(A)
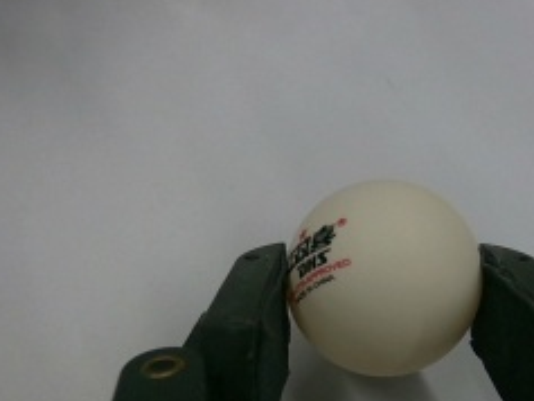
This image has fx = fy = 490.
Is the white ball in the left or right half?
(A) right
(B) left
A
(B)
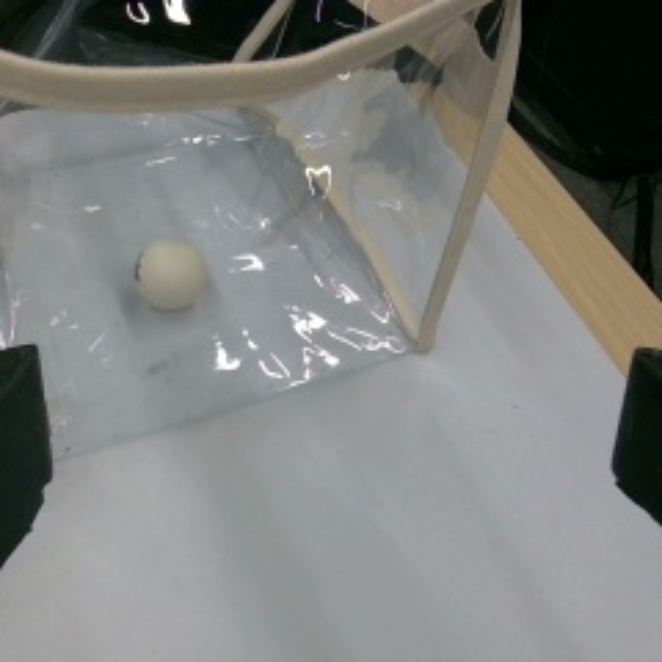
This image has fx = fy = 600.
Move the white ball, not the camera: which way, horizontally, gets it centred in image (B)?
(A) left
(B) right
B
